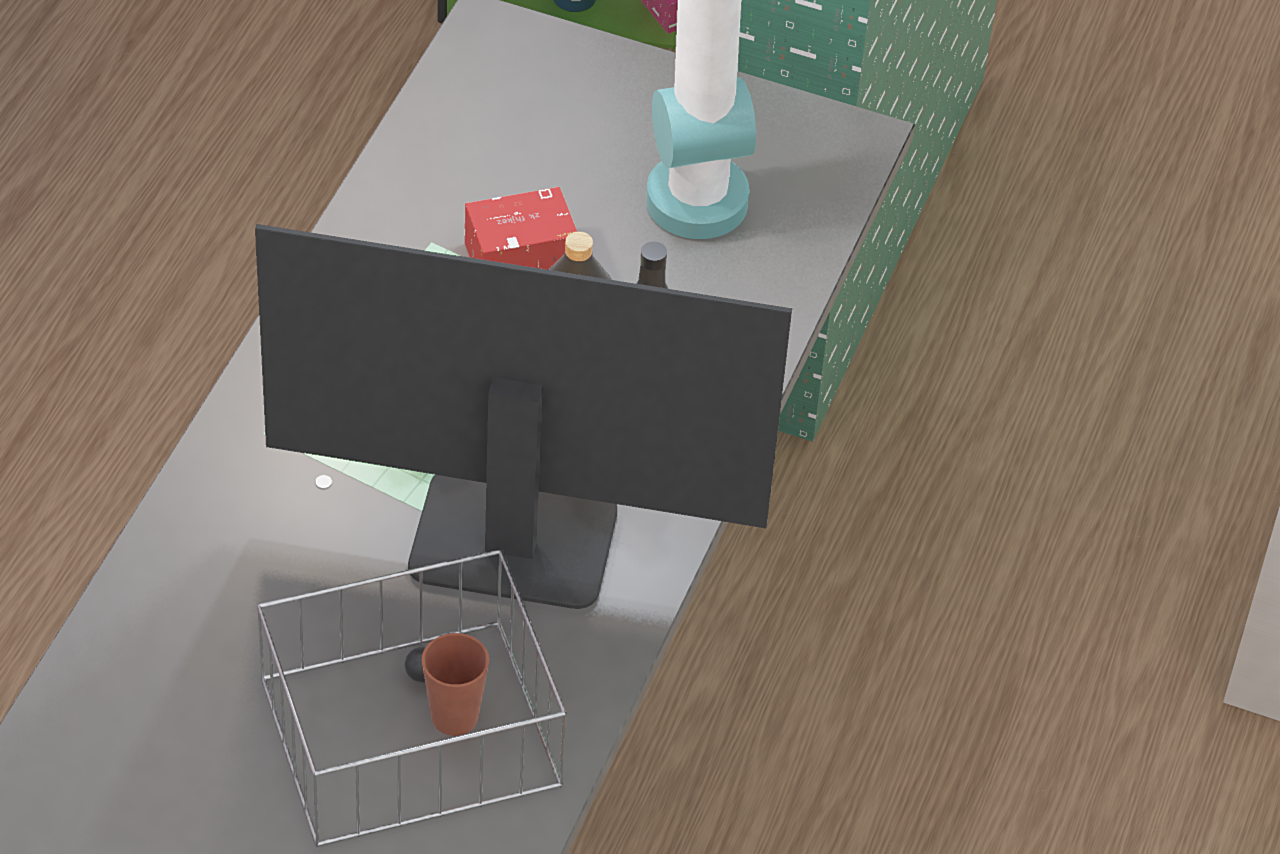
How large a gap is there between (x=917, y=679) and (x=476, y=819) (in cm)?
142.4

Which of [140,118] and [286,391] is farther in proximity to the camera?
[140,118]

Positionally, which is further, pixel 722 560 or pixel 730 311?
pixel 722 560

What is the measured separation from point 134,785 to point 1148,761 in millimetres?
1758

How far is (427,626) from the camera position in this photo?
12.946ft

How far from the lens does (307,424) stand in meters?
3.935

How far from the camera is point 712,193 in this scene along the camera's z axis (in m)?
4.339

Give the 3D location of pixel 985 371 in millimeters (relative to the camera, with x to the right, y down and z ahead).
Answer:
(537, -86, 5480)

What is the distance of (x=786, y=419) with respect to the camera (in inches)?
210.58

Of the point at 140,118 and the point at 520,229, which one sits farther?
the point at 140,118

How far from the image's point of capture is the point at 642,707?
502.4cm

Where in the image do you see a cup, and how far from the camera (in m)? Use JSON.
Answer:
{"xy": [455, 681], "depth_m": 3.859}

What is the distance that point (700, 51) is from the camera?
4.172m

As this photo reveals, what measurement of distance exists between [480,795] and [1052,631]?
158.2 centimetres

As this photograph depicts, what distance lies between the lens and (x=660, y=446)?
386.0 cm

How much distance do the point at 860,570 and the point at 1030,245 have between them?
2.442 feet

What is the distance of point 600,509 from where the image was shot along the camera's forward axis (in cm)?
405.5

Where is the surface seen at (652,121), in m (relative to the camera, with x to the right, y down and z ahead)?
(0.015, -0.375, 4.328)
